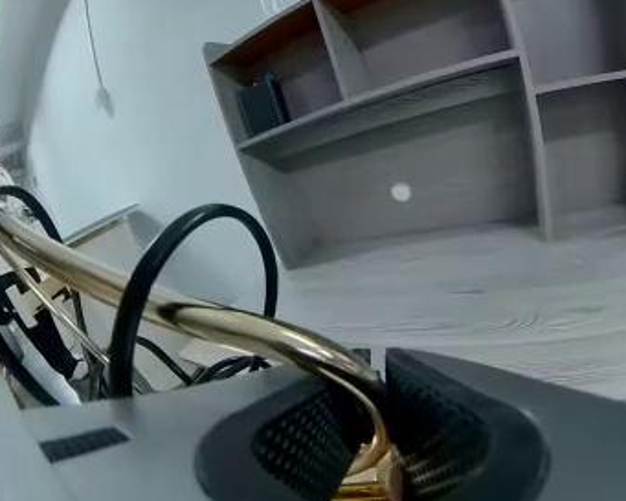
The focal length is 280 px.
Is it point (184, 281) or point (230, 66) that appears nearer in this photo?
point (230, 66)

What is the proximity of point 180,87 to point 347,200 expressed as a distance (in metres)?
0.722

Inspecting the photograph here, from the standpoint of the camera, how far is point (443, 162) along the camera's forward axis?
0.524 m

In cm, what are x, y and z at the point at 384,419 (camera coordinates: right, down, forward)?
(2.5, 6.7, 9.9)

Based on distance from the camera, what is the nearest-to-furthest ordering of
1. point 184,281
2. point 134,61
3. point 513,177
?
1. point 513,177
2. point 134,61
3. point 184,281

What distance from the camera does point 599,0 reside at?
0.200 m

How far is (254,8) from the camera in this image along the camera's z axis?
0.580 meters

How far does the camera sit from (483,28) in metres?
0.349

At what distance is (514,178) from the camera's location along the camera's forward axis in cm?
45.7

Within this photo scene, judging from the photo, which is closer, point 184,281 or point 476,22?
point 476,22

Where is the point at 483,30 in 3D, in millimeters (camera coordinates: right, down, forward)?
(299, -409, 351)

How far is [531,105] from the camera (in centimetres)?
29.4

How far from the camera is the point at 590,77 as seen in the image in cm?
22.3

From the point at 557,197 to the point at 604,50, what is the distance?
314 millimetres

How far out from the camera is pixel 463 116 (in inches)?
17.94

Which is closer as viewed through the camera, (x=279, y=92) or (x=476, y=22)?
(x=476, y=22)

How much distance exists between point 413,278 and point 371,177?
0.278 meters

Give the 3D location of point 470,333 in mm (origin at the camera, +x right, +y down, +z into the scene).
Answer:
(196, 111, 313)

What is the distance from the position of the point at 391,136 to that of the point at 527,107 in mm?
294

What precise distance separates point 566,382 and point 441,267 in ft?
0.970

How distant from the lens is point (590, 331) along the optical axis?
0.215m

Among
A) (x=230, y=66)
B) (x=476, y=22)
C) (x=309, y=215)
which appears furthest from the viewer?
(x=309, y=215)

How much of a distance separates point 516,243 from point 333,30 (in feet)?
1.727
